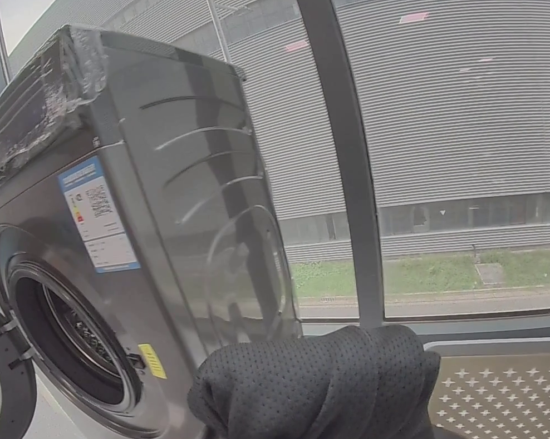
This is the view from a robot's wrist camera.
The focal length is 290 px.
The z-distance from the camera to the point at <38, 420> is 70.7 centimeters.
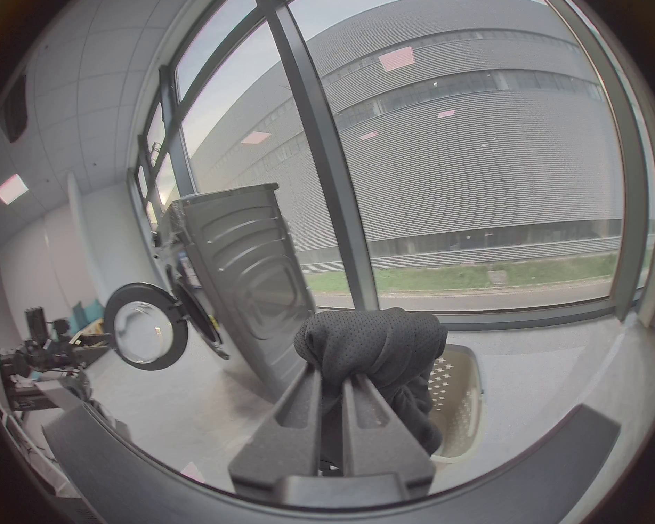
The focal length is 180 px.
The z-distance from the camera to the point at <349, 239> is 75.3 centimeters.
